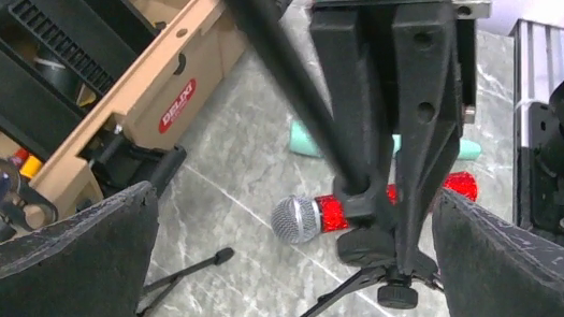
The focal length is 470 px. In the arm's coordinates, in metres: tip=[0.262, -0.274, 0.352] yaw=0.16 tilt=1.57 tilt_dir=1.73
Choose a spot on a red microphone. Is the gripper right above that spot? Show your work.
Red microphone: at (304, 217)
Going straight down, the gripper lands at: (295, 194)
Error right in the image ≈ 0.007 m
Error up in the image ≈ 0.155 m, after correcting for the viewing angle (in raw pixels, the point is below the landing spot)
Image right, in the arm's axes = (cos(yaw), sin(yaw)) = (cos(0.16), sin(0.16)) = (0.987, 0.159)
Image up, in the arm's axes = (-sin(yaw), cos(yaw)) = (-0.159, 0.987)
Move = error right * image right + error up * image up = 0.007 * (0.987, 0.159) + 0.155 * (-0.159, 0.987) = (-0.018, 0.154) m
Target = tip + move = (0.262, -0.274) + (-0.018, 0.154) = (0.244, -0.120) m
Length of the move = sqrt((-0.018)^2 + 0.154^2) = 0.155 m
Lined up (within 0.02 m)? 0.155 >= 0.02, so no
